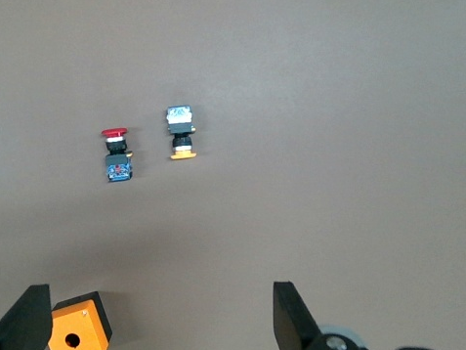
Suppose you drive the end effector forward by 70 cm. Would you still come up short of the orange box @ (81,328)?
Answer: No.
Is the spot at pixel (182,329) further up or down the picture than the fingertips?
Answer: Down.
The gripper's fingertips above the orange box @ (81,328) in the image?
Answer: Yes.
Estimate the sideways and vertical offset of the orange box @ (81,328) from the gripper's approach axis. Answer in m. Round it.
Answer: 0.14 left; 0.24 down
